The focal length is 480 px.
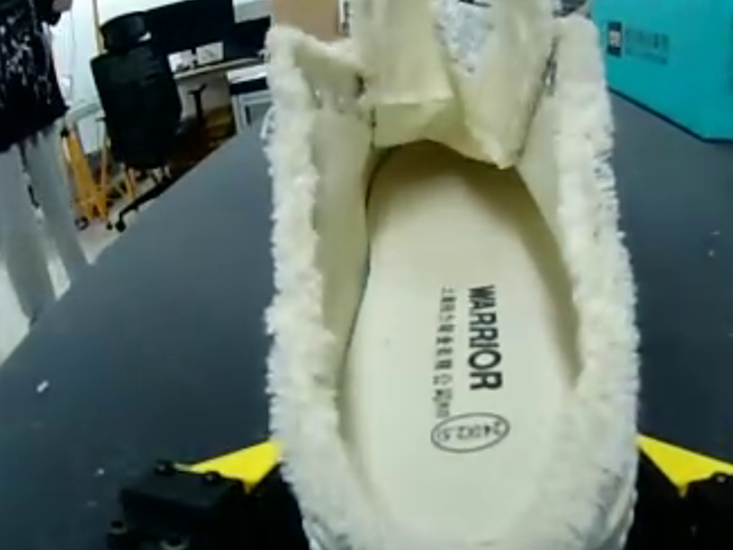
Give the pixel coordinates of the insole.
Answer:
(465,343)

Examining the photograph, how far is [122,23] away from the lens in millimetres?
1948

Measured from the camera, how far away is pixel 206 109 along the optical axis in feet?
8.79

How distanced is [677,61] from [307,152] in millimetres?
438

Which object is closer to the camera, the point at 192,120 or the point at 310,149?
the point at 310,149

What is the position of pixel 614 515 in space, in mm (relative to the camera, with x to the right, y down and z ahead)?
(37, 39, 60)

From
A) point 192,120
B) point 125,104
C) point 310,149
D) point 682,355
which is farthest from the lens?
point 192,120

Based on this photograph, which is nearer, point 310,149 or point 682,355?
point 310,149

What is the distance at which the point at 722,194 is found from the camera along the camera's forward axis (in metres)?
0.24

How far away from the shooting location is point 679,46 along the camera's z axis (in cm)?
34.4

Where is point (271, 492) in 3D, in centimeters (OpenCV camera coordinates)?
(-2.2, 4.6, 9.2)

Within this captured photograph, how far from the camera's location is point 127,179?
276.0cm

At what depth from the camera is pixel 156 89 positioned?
2126mm

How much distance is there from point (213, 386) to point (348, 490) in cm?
10.5

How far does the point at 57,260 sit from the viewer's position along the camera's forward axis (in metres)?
1.76

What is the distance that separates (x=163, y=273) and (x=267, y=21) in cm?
323.1

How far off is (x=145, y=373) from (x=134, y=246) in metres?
0.14

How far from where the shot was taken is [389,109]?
144mm
